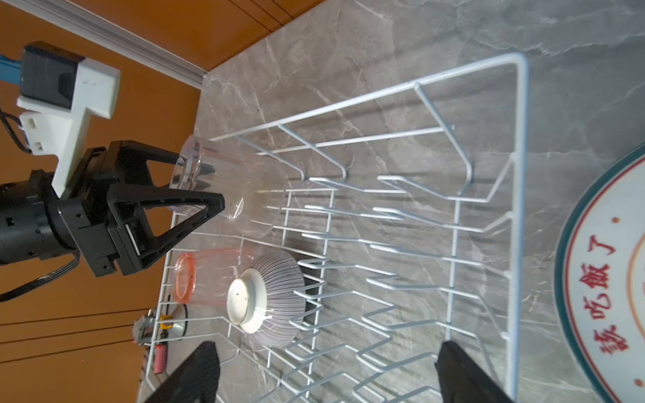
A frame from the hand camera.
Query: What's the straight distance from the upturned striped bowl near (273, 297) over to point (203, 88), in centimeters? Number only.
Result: 64.3
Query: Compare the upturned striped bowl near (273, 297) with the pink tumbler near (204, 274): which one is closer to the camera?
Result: upturned striped bowl
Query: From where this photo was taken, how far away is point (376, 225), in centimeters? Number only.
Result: 30.8
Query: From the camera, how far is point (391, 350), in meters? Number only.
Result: 0.275
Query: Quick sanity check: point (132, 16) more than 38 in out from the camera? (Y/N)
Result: N
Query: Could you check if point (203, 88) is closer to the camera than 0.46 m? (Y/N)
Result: N
